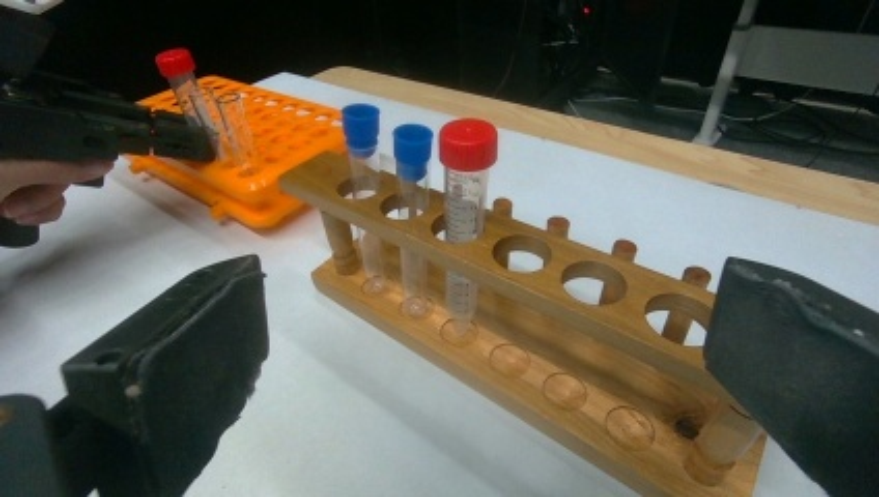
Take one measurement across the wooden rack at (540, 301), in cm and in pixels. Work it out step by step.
Physical span ~ 22.7 cm
Opposite edges: (315, 158), (764, 438)
Apparent span = sqrt((764 - 315)**2 + (438 - 158)**2) = 529 px
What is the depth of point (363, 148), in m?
0.195
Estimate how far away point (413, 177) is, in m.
0.188
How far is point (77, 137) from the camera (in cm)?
25.7
